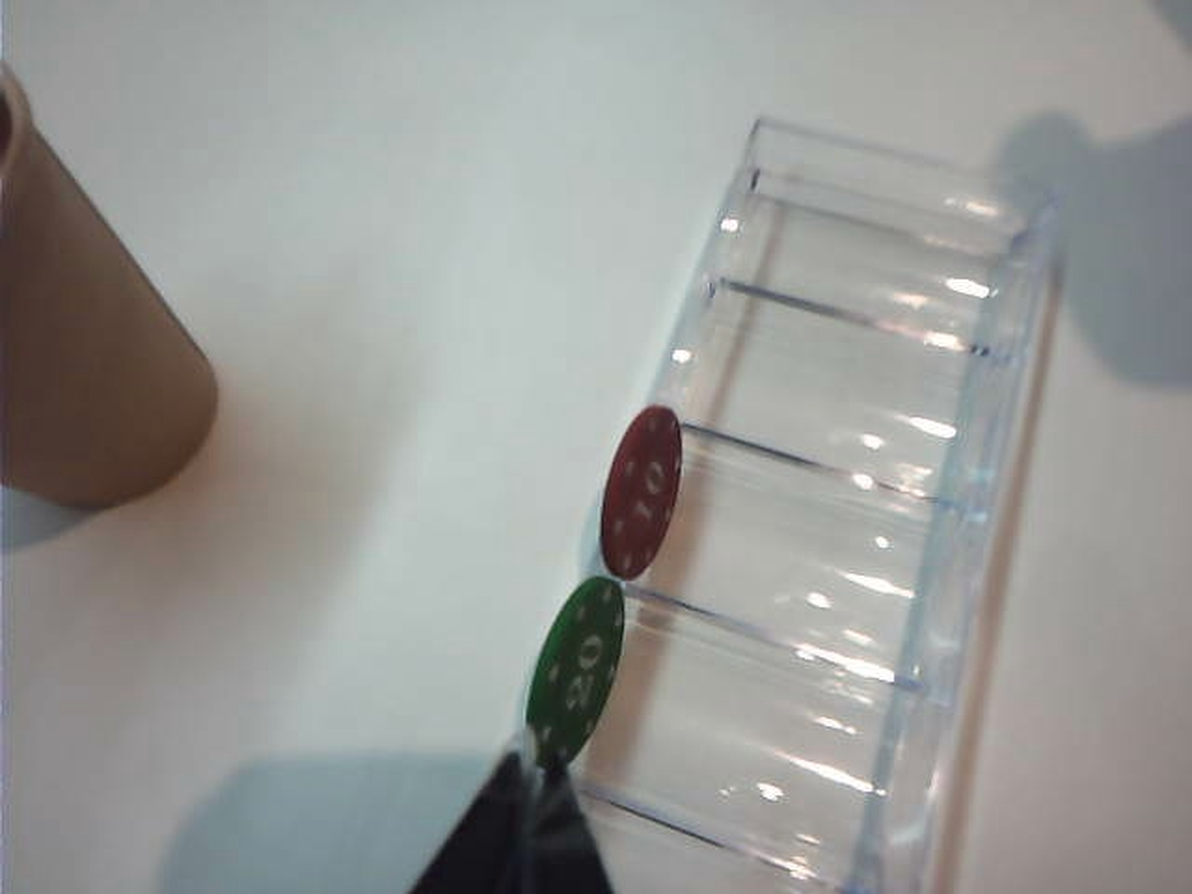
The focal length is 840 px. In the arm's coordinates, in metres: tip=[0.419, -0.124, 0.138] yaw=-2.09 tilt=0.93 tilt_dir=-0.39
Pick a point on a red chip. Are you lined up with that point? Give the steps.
Red chip: at (643, 475)
Spot straight below the gripper: (632, 804)
Error right in the picture ≈ 0.005 m
Error up in the picture ≈ 0.063 m
Picture right, in the arm's axes = (cos(yaw), sin(yaw)) = (cos(-2.09), sin(-2.09)) = (-0.496, -0.868)
Picture up, in the arm's axes = (-sin(yaw), cos(yaw)) = (0.868, -0.496)
Move = error right × picture right + error up × picture up = 0.005 × (-0.496, -0.868) + 0.063 × (0.868, -0.496) = (0.052, -0.036) m
Target = tip + move = (0.419, -0.124) + (0.052, -0.036) = (0.471, -0.160) m
Length of the move = √(0.052² + (-0.036)²) = 0.063 m
Lined up (within 0.02 m)? 0.063 ≥ 0.02, so no
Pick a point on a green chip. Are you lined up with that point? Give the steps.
Green chip: at (582, 650)
Spot straight below the gripper: (632, 804)
Error right in the picture ≈ -0.006 m
Error up in the picture ≈ 0.027 m
Picture right, in the arm's axes = (cos(yaw), sin(yaw)) = (cos(-2.09), sin(-2.09)) = (-0.496, -0.868)
Picture up, in the arm's axes = (-sin(yaw), cos(yaw)) = (0.868, -0.496)
Move = error right × picture right + error up × picture up = -0.006 × (-0.496, -0.868) + 0.027 × (0.868, -0.496) = (0.026, -0.008) m
Target = tip + move = (0.419, -0.124) + (0.026, -0.008) = (0.445, -0.132) m
Length of the move = √(0.026² + (-0.008)²) = 0.027 m
Lined up (within 0.02 m)? 0.027 ≥ 0.02, so no
